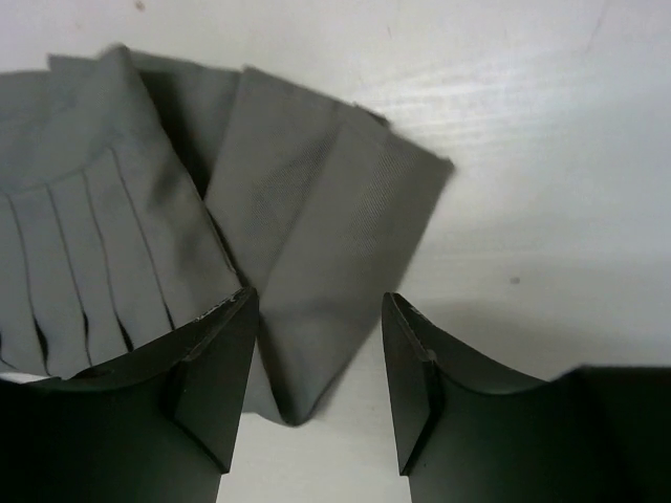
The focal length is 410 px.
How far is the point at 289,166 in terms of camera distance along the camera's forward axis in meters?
0.210

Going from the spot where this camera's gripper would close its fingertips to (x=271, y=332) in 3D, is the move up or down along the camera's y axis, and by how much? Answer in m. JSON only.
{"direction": "down", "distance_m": 0.025}

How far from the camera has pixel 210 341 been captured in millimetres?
99

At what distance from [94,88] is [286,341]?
16.3cm

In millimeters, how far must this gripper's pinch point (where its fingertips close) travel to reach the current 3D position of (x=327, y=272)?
58

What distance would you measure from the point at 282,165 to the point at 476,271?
10.9 cm

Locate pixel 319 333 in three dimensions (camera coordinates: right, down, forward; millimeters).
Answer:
(-9, 41, 222)

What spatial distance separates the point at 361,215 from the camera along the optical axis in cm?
18.7

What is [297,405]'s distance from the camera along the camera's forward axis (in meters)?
0.233

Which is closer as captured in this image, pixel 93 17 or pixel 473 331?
pixel 473 331

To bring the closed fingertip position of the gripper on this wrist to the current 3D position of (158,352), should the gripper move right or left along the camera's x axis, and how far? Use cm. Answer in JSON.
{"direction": "left", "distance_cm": 3.2}

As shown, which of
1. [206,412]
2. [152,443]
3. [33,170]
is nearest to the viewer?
[152,443]

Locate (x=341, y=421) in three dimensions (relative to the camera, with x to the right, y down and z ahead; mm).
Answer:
(3, 93, 232)

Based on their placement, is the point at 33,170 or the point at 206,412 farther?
the point at 33,170

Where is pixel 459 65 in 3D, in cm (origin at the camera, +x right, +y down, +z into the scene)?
(5.6, -8.7, 18.5)

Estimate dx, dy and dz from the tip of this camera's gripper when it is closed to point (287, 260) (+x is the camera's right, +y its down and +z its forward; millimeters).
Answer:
(-19, -15, 66)

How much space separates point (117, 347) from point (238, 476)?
0.115 meters

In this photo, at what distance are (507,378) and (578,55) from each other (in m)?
0.156

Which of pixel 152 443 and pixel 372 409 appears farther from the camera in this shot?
pixel 372 409

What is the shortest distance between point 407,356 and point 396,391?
2.2 centimetres

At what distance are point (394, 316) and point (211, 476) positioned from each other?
0.217ft

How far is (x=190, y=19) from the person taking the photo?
240 millimetres

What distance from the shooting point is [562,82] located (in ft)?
0.557

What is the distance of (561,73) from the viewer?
0.170 m

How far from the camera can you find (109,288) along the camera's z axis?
243 mm

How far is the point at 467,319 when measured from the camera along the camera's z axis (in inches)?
7.77

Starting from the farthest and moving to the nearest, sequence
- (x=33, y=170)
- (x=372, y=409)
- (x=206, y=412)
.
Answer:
(x=33, y=170) > (x=372, y=409) > (x=206, y=412)
